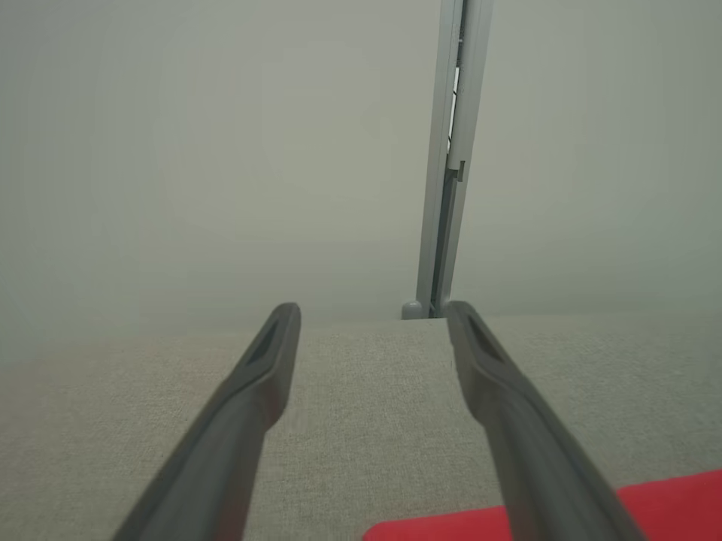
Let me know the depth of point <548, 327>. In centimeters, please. 40.0
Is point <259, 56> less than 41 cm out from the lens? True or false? false
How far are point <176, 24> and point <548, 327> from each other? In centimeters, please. 62.0
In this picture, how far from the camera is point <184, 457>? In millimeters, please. 61
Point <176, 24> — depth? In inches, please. 20.2
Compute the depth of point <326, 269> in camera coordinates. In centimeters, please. 67.1
